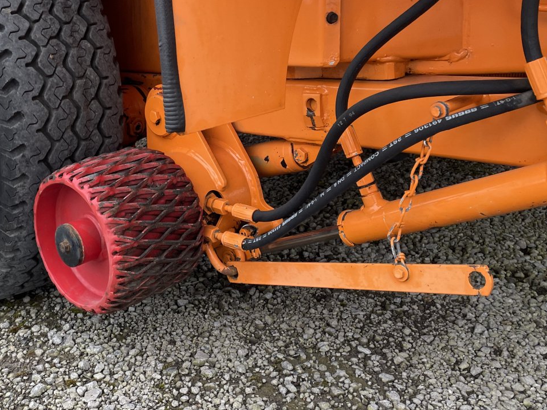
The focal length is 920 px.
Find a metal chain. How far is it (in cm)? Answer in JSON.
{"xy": [408, 203], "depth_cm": 168.3}
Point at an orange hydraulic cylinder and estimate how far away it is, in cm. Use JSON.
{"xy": [465, 202], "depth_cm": 162.5}
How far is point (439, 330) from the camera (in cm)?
205.4
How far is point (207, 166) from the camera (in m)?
1.92
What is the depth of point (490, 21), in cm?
176.0
